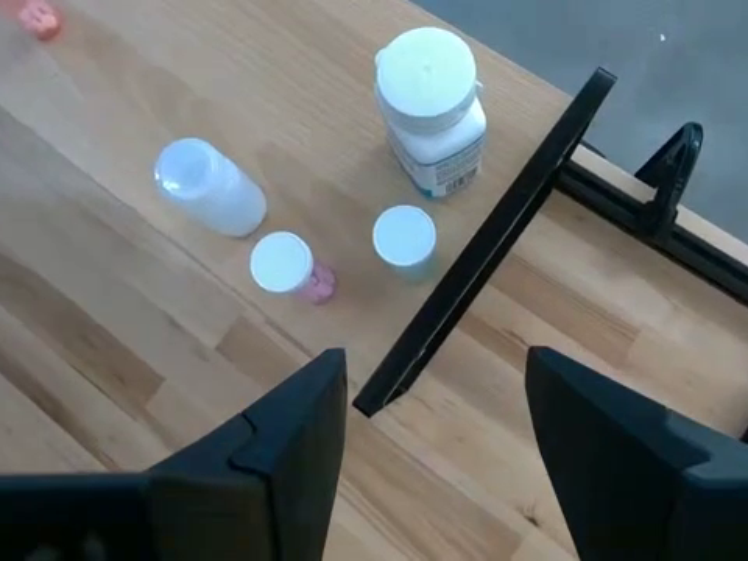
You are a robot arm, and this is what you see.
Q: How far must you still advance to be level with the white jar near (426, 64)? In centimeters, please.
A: Roughly 12.0 cm.
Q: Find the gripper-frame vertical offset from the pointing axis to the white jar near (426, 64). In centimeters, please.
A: Up: 6.6 cm.
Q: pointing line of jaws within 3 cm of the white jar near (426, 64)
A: no
